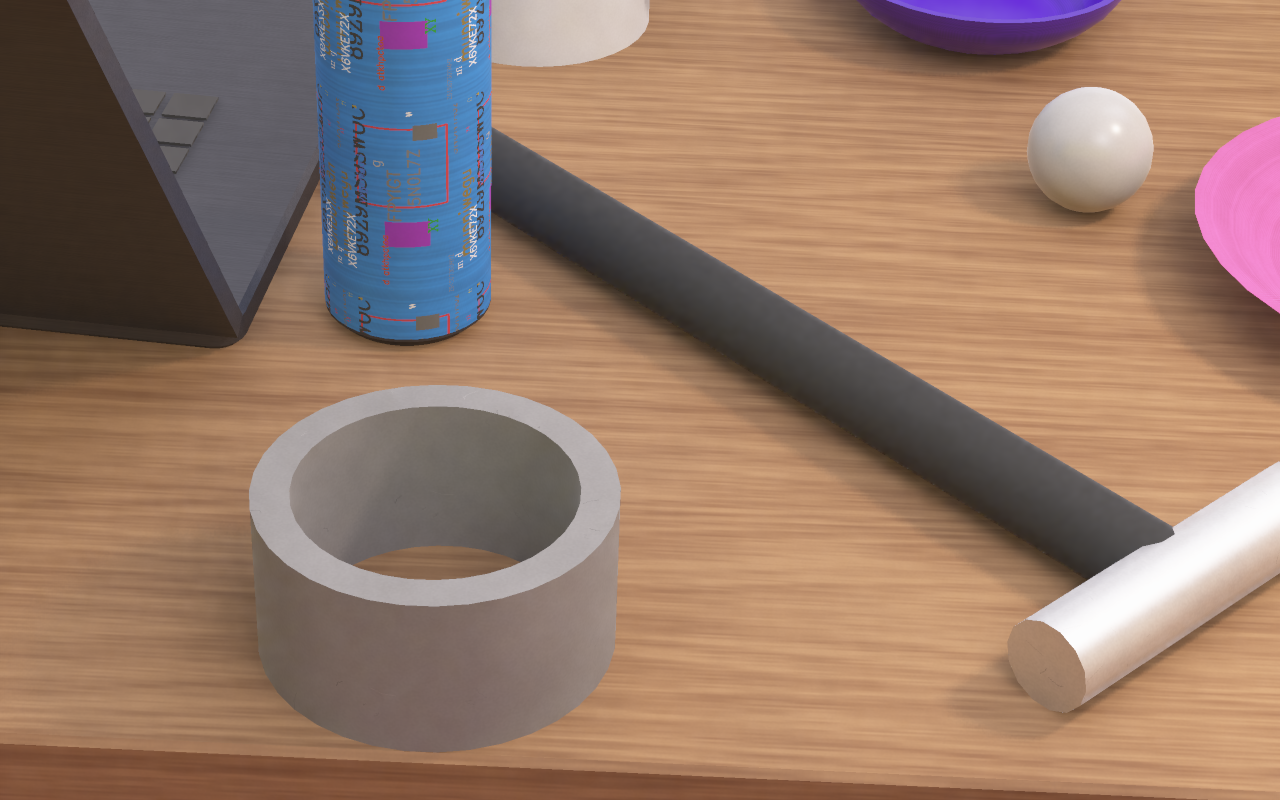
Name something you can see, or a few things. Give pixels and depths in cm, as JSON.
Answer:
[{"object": "ball", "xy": [1090, 149], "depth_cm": 88.5}]

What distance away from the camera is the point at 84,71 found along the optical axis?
658 mm

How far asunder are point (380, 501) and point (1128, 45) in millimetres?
422

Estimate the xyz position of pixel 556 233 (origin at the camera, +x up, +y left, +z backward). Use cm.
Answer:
(5.4, 2.7, -86.2)

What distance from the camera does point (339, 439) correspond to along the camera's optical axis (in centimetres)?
71.1

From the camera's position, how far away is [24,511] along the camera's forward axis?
2.474ft

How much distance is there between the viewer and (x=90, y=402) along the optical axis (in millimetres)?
800

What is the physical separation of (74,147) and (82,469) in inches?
4.44

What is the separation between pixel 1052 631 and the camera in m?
0.685

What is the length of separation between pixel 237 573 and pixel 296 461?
0.053 metres

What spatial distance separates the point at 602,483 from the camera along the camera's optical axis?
693 mm

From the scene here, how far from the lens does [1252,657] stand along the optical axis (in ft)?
2.357

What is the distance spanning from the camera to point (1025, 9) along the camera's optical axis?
1.034 m

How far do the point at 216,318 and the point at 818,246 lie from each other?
0.684ft

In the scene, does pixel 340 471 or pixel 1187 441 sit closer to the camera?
pixel 340 471

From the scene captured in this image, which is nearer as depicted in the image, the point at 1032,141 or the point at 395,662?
the point at 395,662

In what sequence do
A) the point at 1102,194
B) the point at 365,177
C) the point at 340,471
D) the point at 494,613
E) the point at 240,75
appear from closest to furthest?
1. the point at 494,613
2. the point at 340,471
3. the point at 365,177
4. the point at 1102,194
5. the point at 240,75

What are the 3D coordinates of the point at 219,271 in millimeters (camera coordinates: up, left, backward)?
(38, 126, -789)
